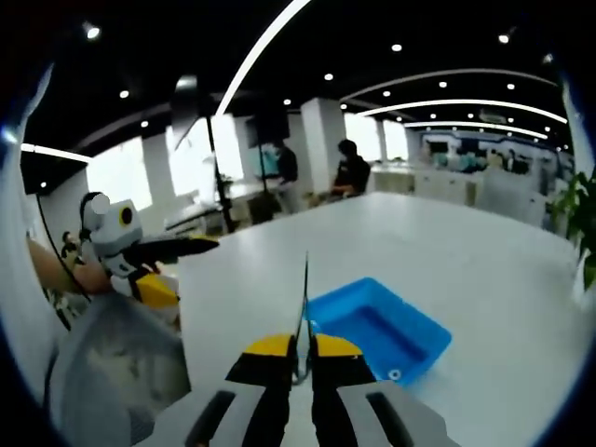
<question>distance camera pixel (441,179)
Reply in plain English.</question>
<answer>Maybe 2.0 metres.</answer>
<question>Estimate how far from the lens pixel (323,163) is. Reply in plain English.</question>
<answer>About 4.0 metres from the camera.</answer>
<question>For this image, determine the depth of pixel (449,121). Reply in plain English.</question>
<answer>Roughly 3.7 metres from the viewpoint.</answer>
<question>How much is the distance from pixel (449,121) to pixel (240,117)? Reply in plain English.</question>
<answer>Looks like 5.7 metres.</answer>
<question>closer one? pixel (348,144) / pixel (351,304)
Reply in plain English.</question>
<answer>Pixel (351,304) is closer.</answer>
<question>So which is further, pixel (158,327) or pixel (240,117)? Reply in plain English.</question>
<answer>Pixel (240,117).</answer>
<question>What is the true 3D distance from pixel (158,327) to pixel (323,163)? Reply in plain English.</question>
<answer>Somewhere around 4.2 metres.</answer>
